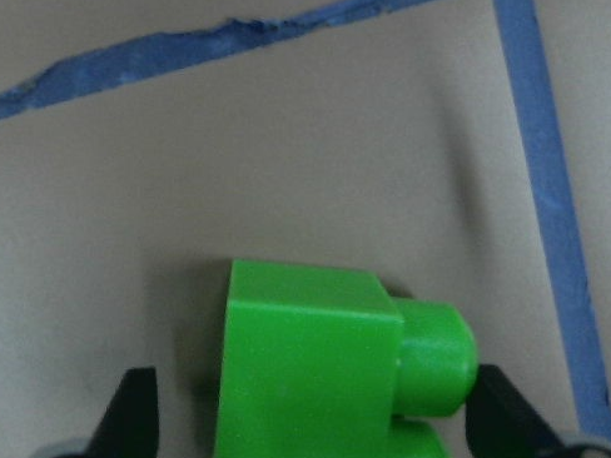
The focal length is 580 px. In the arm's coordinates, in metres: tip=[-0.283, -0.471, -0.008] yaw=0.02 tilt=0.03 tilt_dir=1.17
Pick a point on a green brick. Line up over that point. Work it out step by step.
Green brick: at (302, 366)
Going straight down, the gripper lands at: (309, 385)
Error right in the picture ≈ -0.004 m
Error up in the picture ≈ 0.020 m
Picture right, in the arm's axes = (cos(yaw), sin(yaw)) = (cos(0.02), sin(0.02)) = (1.000, 0.020)
Picture up, in the arm's axes = (-sin(yaw), cos(yaw)) = (-0.020, 1.000)
Move = error right · picture right + error up · picture up = -0.004 · (1.000, 0.020) + 0.020 · (-0.020, 1.000) = (-0.004, 0.020) m
Goal = tip + move = (-0.283, -0.471) + (-0.004, 0.020) = (-0.287, -0.451) m
Distance to move = √((-0.004)² + 0.020²) = 0.02040 m
Lined up to begin with (within 0.02 m)? 0.02040 ≥ 0.02, so no
